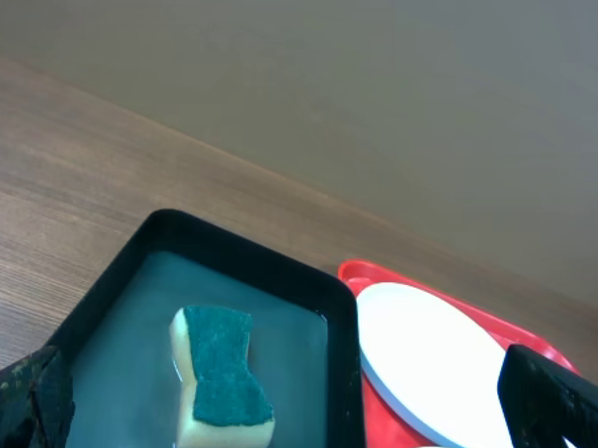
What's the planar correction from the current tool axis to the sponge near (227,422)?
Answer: It's 0.033 meters left and 0.135 meters down.
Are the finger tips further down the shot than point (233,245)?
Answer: Yes.
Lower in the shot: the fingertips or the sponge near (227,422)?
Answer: In the shot, the sponge near (227,422) appears lower than the fingertips.
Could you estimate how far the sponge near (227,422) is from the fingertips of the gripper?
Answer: About 0.167 meters straight-line.
